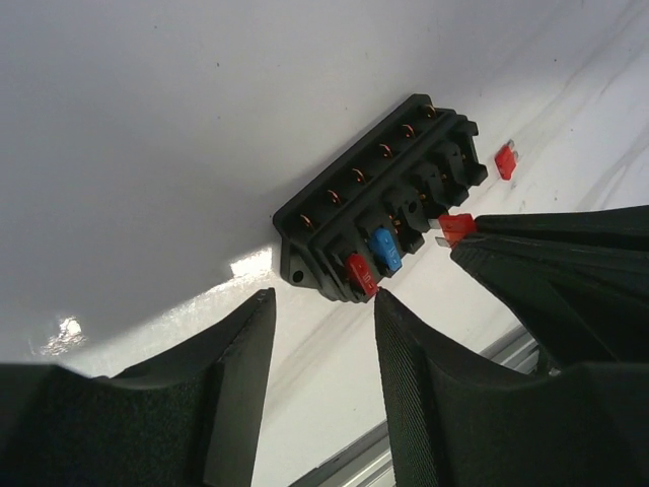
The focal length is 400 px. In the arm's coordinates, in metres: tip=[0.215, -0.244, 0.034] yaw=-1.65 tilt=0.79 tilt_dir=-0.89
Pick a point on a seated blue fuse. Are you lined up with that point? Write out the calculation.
Seated blue fuse: at (381, 242)
Going straight down, the gripper lands at: (284, 276)
Offset right in the picture ≈ 0.028 m
Offset up in the picture ≈ 0.017 m
Picture right, in the arm's axes = (cos(yaw), sin(yaw)) = (cos(-1.65), sin(-1.65)) = (-0.079, -0.997)
Picture up, in the arm's axes = (-sin(yaw), cos(yaw)) = (0.997, -0.079)
Move = offset right × picture right + offset up × picture up = 0.028 × (-0.079, -0.997) + 0.017 × (0.997, -0.079) = (0.015, -0.029) m
Target = tip + move = (0.215, -0.244) + (0.015, -0.029) = (0.230, -0.273) m
Length of the move = √(0.015² + (-0.029)²) = 0.033 m
Lined up (within 0.02 m)? 0.033 ≥ 0.02, so no
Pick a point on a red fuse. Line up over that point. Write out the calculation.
Red fuse: at (359, 273)
Going straight down, the gripper lands at: (284, 276)
Offset right in the picture ≈ 0.016 m
Offset up in the picture ≈ 0.007 m
Picture right, in the arm's axes = (cos(yaw), sin(yaw)) = (cos(-1.65), sin(-1.65)) = (-0.079, -0.997)
Picture up, in the arm's axes = (-sin(yaw), cos(yaw)) = (0.997, -0.079)
Move = offset right × picture right + offset up × picture up = 0.016 × (-0.079, -0.997) + 0.007 × (0.997, -0.079) = (0.006, -0.017) m
Target = tip + move = (0.215, -0.244) + (0.006, -0.017) = (0.221, -0.261) m
Length of the move = √(0.006² + (-0.017)²) = 0.018 m
Already lined up (within 0.02 m)? 0.018 < 0.02, so yes
